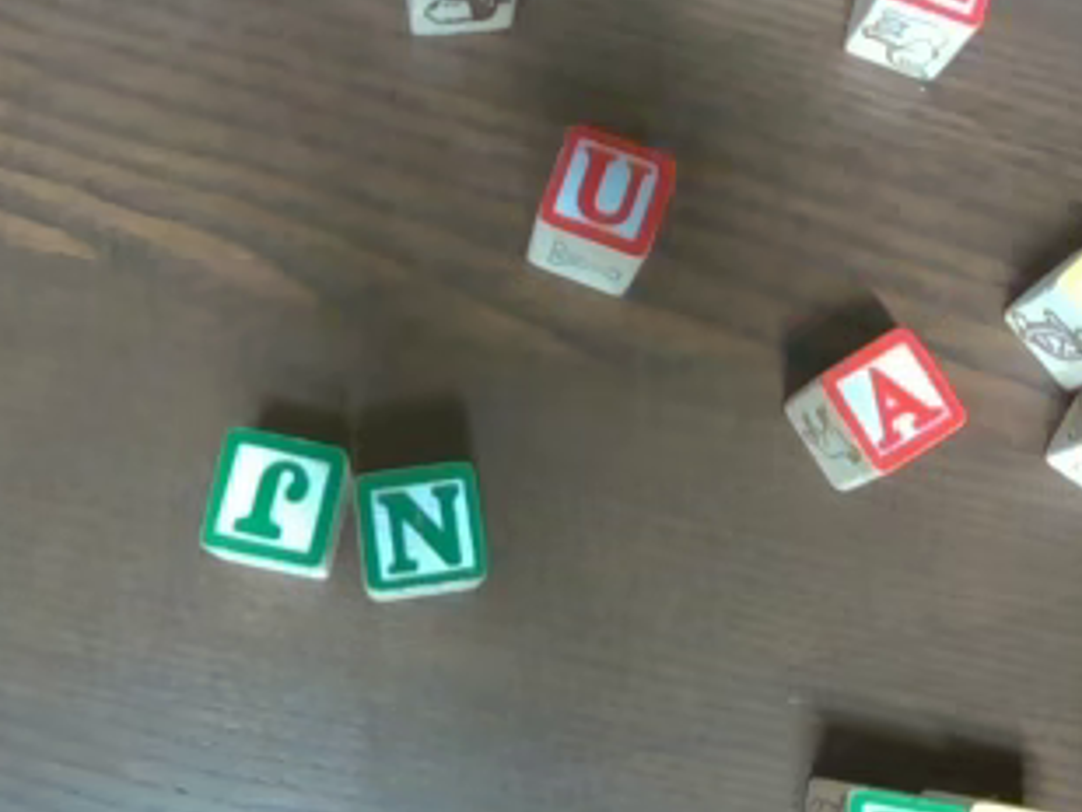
Q1. Turning the photo upside down by spinning it 180 degrees, on which side would the green-faced cube at pixel (278, 481) appear, left or right?
A) left
B) right
A1. B

Q2. If the wrist turned the camera away from the green-faced cube at pixel (278, 481), would it be turning right or left?
A) right
B) left
A2. A

